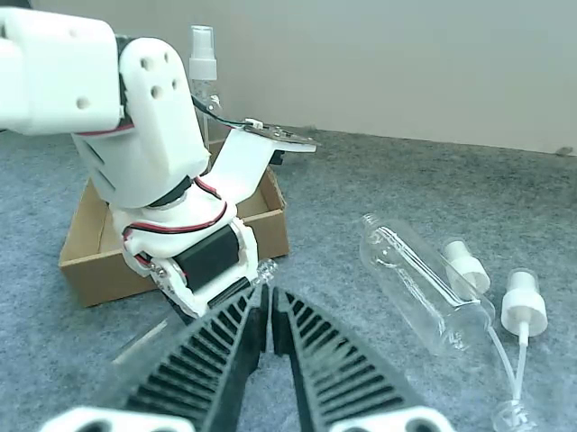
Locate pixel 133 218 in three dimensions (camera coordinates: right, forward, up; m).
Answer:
(-0.071, 0.175, -0.001)

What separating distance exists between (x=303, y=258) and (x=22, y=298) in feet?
0.686

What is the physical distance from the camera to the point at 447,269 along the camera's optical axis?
0.269 meters

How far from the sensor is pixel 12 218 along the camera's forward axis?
39.4 cm

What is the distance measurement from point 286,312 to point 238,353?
0.71 inches

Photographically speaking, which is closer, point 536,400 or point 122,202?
point 122,202

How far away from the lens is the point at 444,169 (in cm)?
38.7

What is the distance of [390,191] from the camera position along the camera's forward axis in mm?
368

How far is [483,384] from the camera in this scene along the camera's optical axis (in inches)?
8.35

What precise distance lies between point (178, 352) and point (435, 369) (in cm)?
17.2

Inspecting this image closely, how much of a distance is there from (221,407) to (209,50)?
30.3 cm

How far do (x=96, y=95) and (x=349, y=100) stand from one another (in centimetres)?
35.4

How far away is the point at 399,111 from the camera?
43.7cm

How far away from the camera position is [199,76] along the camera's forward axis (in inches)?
12.96

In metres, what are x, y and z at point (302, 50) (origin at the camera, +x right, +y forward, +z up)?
(0.004, 0.449, 0.183)

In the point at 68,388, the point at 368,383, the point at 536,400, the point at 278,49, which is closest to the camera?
the point at 368,383

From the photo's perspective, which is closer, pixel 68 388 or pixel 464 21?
pixel 68 388

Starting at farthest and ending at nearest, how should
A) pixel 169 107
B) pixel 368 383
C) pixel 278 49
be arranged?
pixel 278 49 > pixel 169 107 > pixel 368 383

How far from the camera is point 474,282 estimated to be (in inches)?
9.98

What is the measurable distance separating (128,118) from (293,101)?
0.357m

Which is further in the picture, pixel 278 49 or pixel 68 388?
pixel 278 49

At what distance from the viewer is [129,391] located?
0.080 metres

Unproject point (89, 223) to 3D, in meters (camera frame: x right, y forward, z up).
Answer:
(-0.170, 0.333, -0.006)
